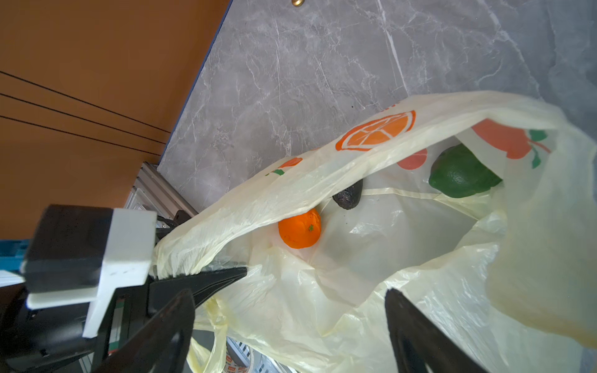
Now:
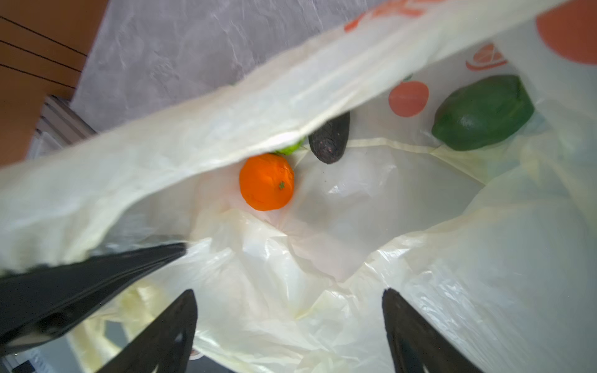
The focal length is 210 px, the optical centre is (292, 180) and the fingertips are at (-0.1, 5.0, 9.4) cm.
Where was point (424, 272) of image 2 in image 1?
[419, 301]
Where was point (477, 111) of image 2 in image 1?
[458, 169]
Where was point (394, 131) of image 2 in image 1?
[401, 181]
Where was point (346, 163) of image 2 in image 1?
[363, 208]
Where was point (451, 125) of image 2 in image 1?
[441, 178]
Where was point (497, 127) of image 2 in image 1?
[477, 180]
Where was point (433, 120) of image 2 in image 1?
[429, 174]
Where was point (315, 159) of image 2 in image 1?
[336, 205]
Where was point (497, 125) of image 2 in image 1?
[477, 178]
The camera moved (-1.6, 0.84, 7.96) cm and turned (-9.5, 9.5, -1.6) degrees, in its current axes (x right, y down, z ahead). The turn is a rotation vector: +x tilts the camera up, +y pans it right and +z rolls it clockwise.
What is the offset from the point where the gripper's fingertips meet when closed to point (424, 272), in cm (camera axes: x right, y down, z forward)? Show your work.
Match in image 1: (419, 301)
Lens distortion: small
Corrected for the turn = (419, 301) rotated by (9.5, -9.5, 1.6) degrees = (366, 254)
Shift in x = 366 − 424 = -58 px
Pixels from centre = 366 − 292 = 74 px
Depth = (focal length × move right − pixels from centre × move ahead) / shift = (210 × (-1.6) − 74 × 7.96) / (-58) = (-336 − 589.04) / (-58) = -925.04 / (-58) = 15.9 cm
Right of the camera ≈ 10.0 cm
Down from the camera ≈ 6.5 cm
Offset = (right, down, depth) − fingertips = (10.0, 6.5, 15.9) − (-0.1, 5.0, 9.4) = (10.1, 1.5, 6.5) cm
Between the fingers? no
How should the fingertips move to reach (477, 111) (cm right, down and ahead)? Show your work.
Match in image 1: (458, 169)
Lens distortion: small
Corrected for the turn = (458, 169) rotated by (9.5, -9.5, 1.6) degrees = (411, 140)
Shift in x = 411 − 477 = -66 px
Pixels from centre = 411 − 292 = 119 px
Depth = (focal length × move right − pixels from centre × move ahead) / shift = (210 × (-1.6) − 119 × 7.96) / (-66) = (-336 − 947.24) / (-66) = -1283.24 / (-66) = 19.4 cm
Right of the camera ≈ 17.2 cm
Down from the camera ≈ -6.0 cm
Offset = (right, down, depth) − fingertips = (17.2, -6.0, 19.4) − (-0.1, 5.0, 9.4) = (17.3, -11.0, 10.0) cm
Between the fingers? no
